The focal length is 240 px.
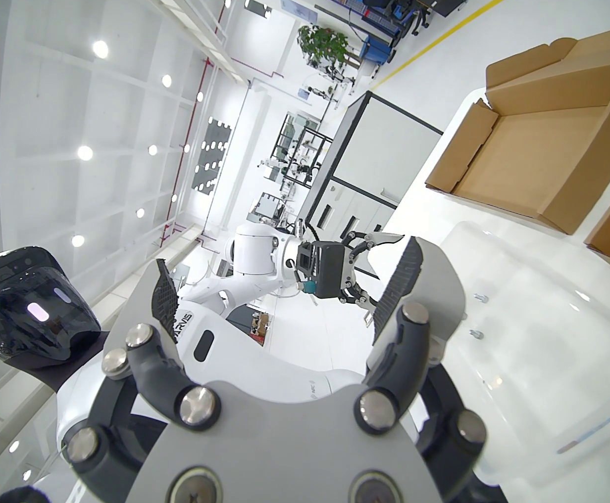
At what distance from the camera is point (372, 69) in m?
4.861

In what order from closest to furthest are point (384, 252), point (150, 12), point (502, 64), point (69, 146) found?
point (502, 64) < point (384, 252) < point (69, 146) < point (150, 12)

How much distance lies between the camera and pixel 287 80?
516.7cm

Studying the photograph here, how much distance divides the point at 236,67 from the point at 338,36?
2.229 meters

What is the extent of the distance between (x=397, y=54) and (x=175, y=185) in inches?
213.98

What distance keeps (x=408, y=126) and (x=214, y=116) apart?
5828 millimetres

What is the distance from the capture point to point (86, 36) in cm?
237.0

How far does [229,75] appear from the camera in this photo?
512.9 cm

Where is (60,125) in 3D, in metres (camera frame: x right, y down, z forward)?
(-2.978, -1.537, 2.547)

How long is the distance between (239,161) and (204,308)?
5873mm

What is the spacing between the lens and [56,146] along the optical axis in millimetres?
2601

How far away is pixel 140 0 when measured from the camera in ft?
9.195

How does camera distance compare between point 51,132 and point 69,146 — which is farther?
point 69,146

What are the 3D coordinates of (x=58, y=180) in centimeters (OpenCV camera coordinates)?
(-325.7, -93.2, 281.9)

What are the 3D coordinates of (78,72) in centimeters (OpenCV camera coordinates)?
(-271.6, -215.7, 248.1)

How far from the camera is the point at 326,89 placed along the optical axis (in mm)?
5153

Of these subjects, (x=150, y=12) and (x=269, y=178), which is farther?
(x=269, y=178)

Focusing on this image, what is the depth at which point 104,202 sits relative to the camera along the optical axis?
3.709 meters

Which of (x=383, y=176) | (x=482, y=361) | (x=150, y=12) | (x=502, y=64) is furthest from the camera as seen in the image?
(x=150, y=12)

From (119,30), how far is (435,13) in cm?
439.8

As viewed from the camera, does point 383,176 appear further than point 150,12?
No

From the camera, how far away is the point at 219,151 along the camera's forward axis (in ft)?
18.269

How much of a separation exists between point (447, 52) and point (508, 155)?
2.995 metres
